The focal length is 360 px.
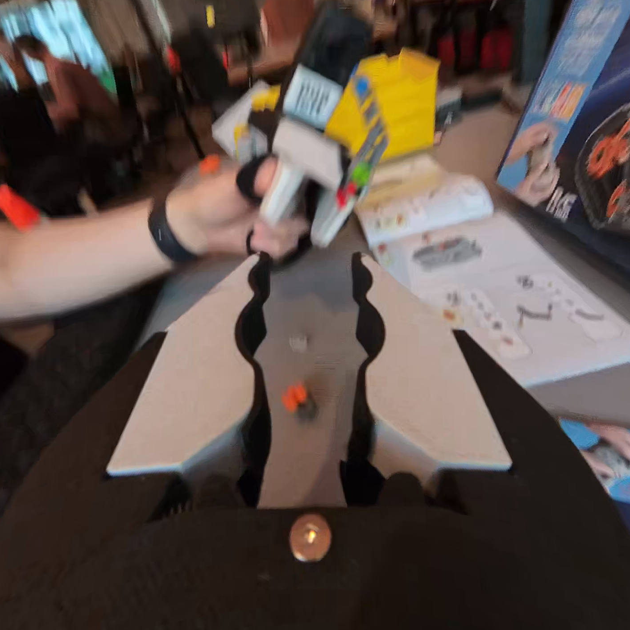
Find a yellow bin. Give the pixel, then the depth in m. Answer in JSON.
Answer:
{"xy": [398, 109], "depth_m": 0.466}

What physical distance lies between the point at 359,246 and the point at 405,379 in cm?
29.4

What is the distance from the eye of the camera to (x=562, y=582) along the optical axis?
4.8 centimetres

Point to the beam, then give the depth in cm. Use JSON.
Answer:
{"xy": [361, 159], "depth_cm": 15.3}

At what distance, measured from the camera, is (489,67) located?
10.019 feet

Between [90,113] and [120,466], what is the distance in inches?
142.79

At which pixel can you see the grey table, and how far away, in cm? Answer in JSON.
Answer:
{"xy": [305, 456], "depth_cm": 21.6}

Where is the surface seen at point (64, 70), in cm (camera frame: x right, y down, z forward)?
(-191.9, -188.6, 262.7)

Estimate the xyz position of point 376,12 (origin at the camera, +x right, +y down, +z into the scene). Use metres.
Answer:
(0.812, -3.990, 4.402)

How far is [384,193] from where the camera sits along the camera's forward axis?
412 millimetres

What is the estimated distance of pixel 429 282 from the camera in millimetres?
288

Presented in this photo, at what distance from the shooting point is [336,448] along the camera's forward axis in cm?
21.4

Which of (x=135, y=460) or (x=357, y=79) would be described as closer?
(x=135, y=460)

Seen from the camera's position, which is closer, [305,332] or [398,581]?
[398,581]

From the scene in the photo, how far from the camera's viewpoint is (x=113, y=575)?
0.050 metres

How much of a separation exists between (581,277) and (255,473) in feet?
0.845

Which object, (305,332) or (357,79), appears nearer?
(357,79)

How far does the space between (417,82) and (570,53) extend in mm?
219

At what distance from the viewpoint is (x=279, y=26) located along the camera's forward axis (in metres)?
2.303

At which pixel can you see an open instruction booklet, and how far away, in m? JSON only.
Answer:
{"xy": [514, 303], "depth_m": 0.254}

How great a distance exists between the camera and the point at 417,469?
67mm
